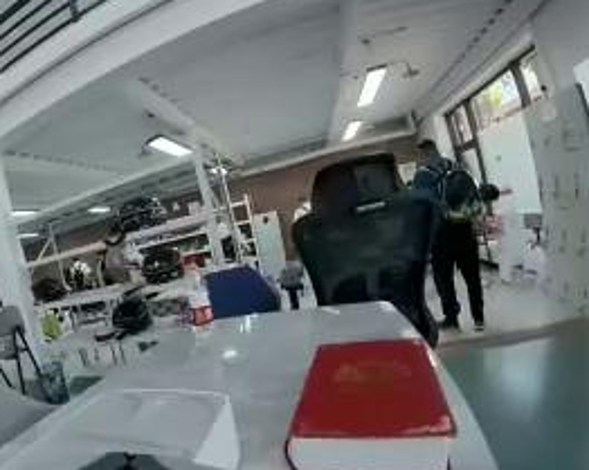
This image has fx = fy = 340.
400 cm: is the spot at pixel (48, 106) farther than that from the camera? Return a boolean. False
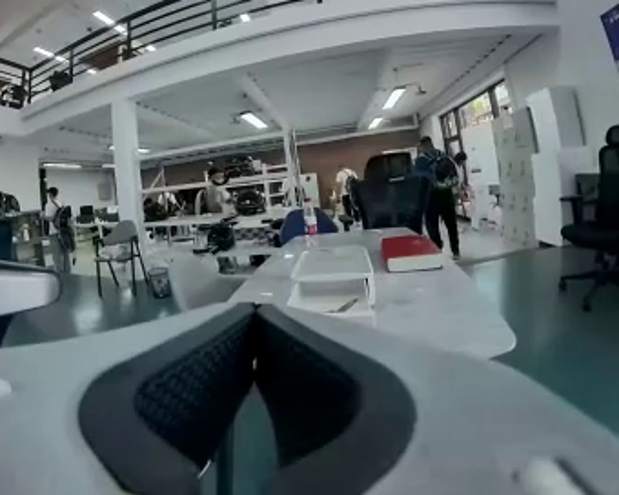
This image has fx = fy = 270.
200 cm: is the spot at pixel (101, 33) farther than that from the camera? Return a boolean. True
